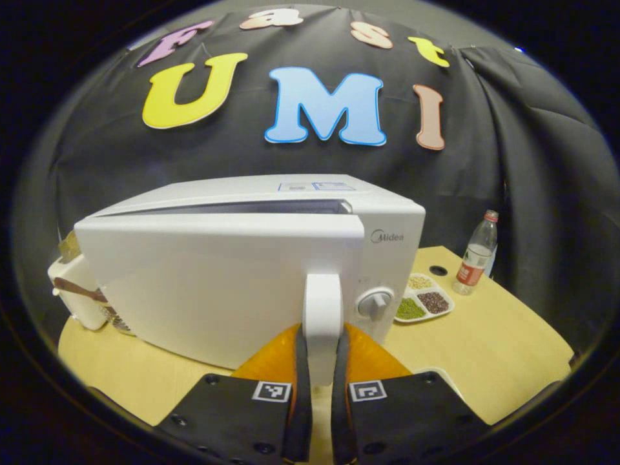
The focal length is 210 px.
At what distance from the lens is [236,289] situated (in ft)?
0.463

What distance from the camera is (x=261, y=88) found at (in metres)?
0.474

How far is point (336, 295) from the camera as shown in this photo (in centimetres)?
11.9

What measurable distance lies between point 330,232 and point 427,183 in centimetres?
69.3

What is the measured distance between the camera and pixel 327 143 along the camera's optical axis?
572mm

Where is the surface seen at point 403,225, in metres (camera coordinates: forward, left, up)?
(0.180, -0.088, 0.008)

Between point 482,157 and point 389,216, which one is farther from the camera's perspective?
point 482,157

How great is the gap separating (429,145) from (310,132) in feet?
1.426

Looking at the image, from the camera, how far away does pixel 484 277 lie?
17.88 inches

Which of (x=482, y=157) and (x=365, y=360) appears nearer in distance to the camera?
(x=365, y=360)

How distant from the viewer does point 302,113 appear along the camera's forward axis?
530mm

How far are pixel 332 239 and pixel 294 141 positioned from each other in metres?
0.534

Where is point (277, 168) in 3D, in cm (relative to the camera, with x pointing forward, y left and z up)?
(57.6, 9.7, 21.4)

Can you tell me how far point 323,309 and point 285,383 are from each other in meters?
0.057

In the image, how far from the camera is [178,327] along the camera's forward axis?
173 millimetres

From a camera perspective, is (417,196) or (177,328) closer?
(177,328)

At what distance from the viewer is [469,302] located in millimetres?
367
